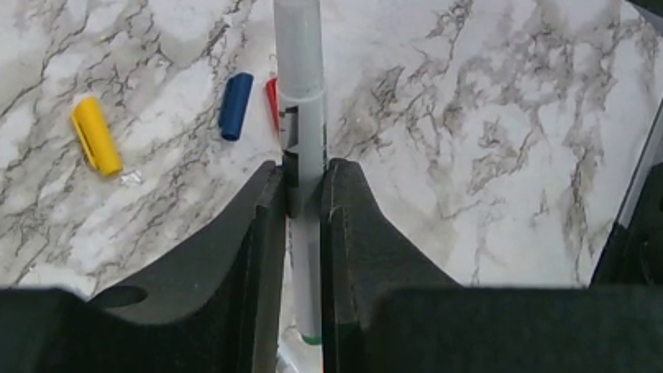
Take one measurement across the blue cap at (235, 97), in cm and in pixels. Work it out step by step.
True size ≈ 4.1 cm
Edges: (226, 138), (242, 72)
Apparent size = sqrt((242 - 226)^2 + (138 - 72)^2) = 68 px
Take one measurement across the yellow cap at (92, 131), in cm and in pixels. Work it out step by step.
True size ≈ 4.1 cm
Edges: (81, 102), (110, 175)
Apparent size = sqrt((110 - 81)^2 + (175 - 102)^2) = 79 px
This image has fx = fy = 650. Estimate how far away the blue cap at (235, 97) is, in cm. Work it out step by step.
Distance from the camera = focal length * true size / apparent size = 650 * 4.1 / 68 = 39.2 cm
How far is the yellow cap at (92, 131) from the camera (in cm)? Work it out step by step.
Distance from the camera = focal length * true size / apparent size = 650 * 4.1 / 79 = 33.7 cm
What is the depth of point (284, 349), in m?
0.330
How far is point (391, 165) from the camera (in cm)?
42.2
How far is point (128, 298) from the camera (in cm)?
7.3
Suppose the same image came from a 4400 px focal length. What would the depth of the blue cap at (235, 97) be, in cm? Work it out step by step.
Distance from the camera = focal length * true size / apparent size = 4400 * 4.1 / 68 = 265.3 cm
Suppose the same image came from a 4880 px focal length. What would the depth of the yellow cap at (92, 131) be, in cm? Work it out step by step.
Distance from the camera = focal length * true size / apparent size = 4880 * 4.1 / 79 = 253.3 cm
